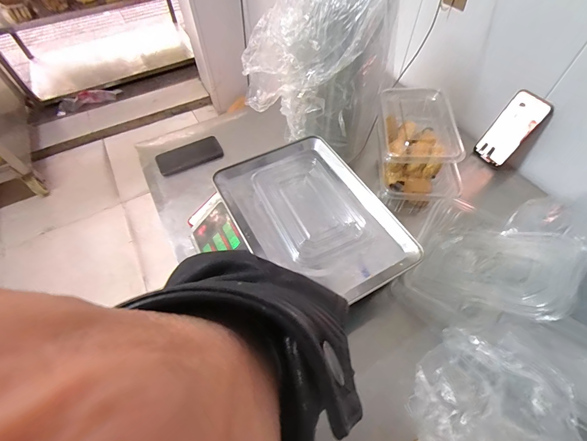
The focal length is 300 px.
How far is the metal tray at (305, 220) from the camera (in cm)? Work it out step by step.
Edge pixels: (252, 157), (374, 291)
Actual size parallel to the image plane ≈ 31.4 cm
Size in the image = √((374 - 252)² + (291 - 157)²) = 181 px
Distance = focal length × actual size / size in the image = 300 × 31.4 / 181 = 52.0 cm
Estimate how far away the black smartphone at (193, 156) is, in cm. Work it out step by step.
Edge pixels: (158, 167), (220, 145)
Actual size parallel to the image plane ≈ 17.1 cm
Size in the image = √((220 - 158)² + (167 - 145)²) = 66 px
Distance = focal length × actual size / size in the image = 300 × 17.1 / 66 = 77.7 cm
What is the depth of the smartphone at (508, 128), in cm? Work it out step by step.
Edge pixels: (540, 96), (481, 158)
Actual size parallel to the image plane ≈ 19.6 cm
Size in the image = √((540 - 481)² + (158 - 96)²) = 86 px
Distance = focal length × actual size / size in the image = 300 × 19.6 / 86 = 68.4 cm
